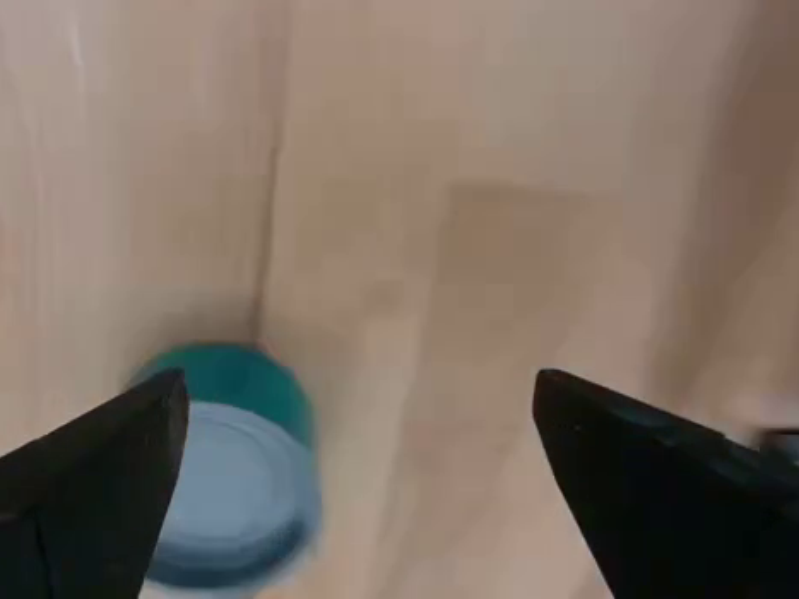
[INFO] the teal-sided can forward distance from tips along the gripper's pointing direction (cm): 2.5
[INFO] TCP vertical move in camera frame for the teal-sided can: down
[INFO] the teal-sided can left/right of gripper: left
